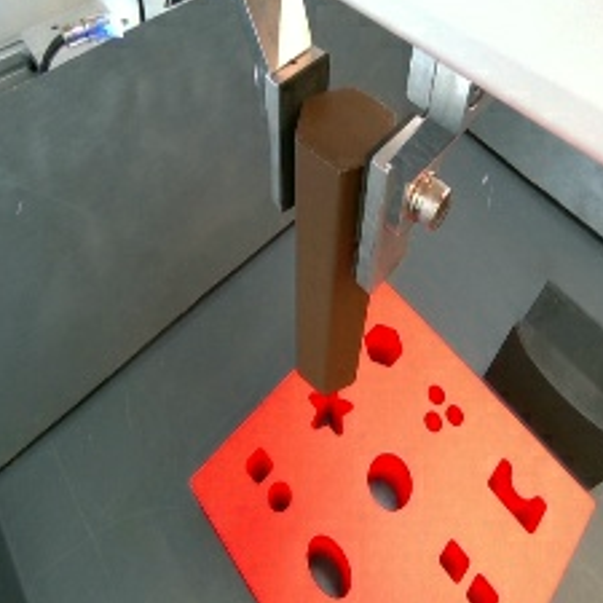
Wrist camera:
Query: What's the depth to point (x=167, y=564)?
Result: About 0.348 m.
Query: Distance, the red block at (x=427, y=588) to point (x=478, y=280)?
Result: Around 0.281 m.
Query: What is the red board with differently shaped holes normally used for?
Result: It is normally used for fitting matching shaped pegs into its holes.
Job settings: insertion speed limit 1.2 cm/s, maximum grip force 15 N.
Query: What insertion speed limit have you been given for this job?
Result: 1.2 cm/s
Query: Point (x=62, y=376) or the red block at (x=427, y=588): which one is nearer the camera?
Result: The red block at (x=427, y=588).
Query: What is the direct line distance between point (x=167, y=564) and point (x=411, y=456)?
Result: About 0.214 m apart.
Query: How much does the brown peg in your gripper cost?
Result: I can't tell the peg's price from a photo.
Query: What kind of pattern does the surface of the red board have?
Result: It has a pattern of cut-out holes in various shapes, including round ones and a star.
